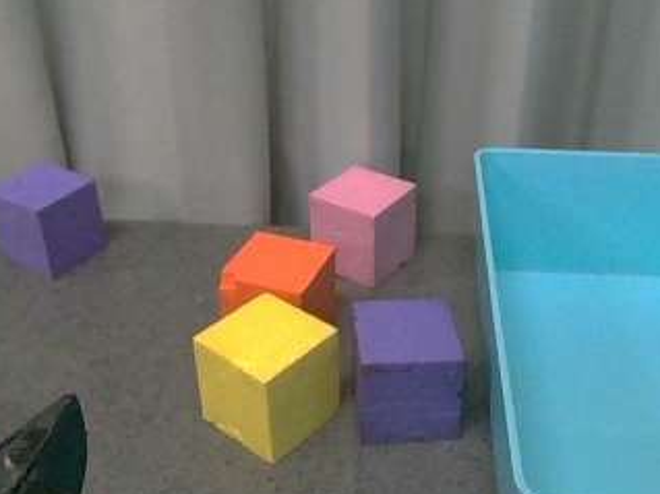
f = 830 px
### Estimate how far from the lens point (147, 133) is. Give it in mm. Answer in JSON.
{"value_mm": 681}

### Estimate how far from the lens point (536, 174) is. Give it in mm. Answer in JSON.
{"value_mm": 594}

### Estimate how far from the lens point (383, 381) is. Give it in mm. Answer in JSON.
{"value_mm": 452}

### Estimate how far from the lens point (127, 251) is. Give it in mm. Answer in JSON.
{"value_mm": 674}

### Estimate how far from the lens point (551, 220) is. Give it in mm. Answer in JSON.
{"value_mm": 611}

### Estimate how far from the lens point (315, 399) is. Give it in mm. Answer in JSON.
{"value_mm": 477}

